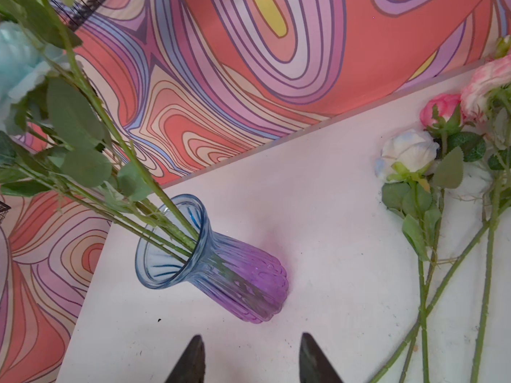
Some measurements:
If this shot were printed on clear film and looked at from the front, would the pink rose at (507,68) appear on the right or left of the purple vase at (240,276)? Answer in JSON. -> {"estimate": "right"}
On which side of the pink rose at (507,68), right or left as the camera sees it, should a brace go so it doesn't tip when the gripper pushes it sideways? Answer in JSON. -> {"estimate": "right"}
